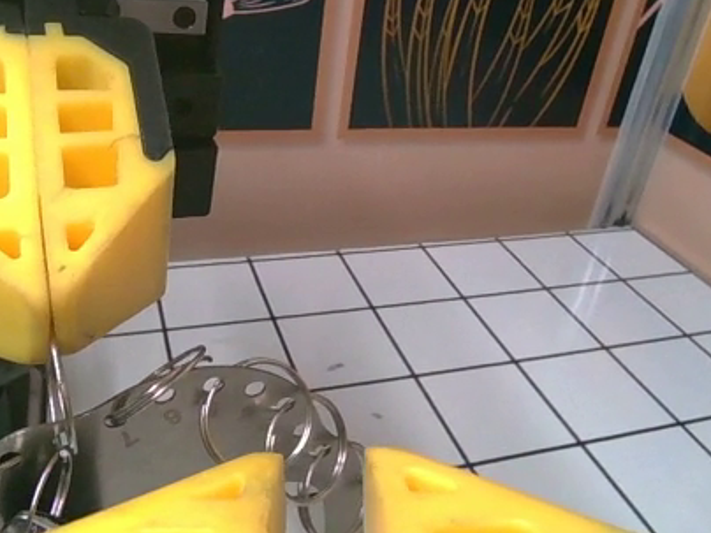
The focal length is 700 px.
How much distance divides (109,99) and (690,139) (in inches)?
34.34

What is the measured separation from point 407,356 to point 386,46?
1.104 ft

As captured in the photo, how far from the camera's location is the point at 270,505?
7.6 centimetres

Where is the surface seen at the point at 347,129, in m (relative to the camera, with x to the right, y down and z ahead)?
(-0.009, -0.155, 0.778)

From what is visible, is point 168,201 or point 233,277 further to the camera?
point 233,277

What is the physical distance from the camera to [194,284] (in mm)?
679

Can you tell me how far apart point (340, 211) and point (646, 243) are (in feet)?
1.25

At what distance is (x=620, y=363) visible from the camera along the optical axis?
2.177ft

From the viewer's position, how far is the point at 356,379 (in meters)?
0.60

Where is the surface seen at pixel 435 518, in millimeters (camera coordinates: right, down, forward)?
(8, 26, 73)

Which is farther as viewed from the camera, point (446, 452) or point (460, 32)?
point (460, 32)

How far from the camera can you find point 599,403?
2.006 feet

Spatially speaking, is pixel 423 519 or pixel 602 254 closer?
pixel 423 519

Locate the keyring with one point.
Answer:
(273, 416)

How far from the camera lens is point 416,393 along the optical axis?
1.941 feet

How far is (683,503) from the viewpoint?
1.739ft

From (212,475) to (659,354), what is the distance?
0.68m

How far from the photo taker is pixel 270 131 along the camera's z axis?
2.447 feet
